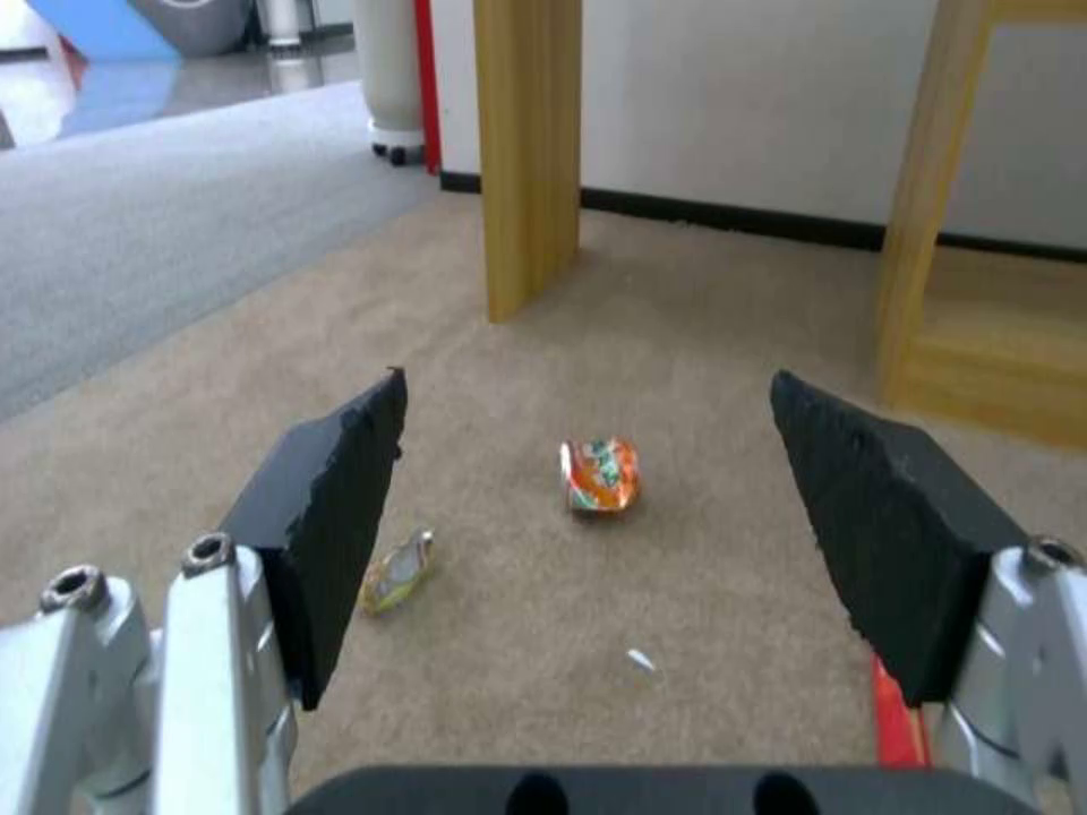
**Judging by the image, how wide do you think the can is?
(1) 13.9 cm
(2) 9.3 cm**
2

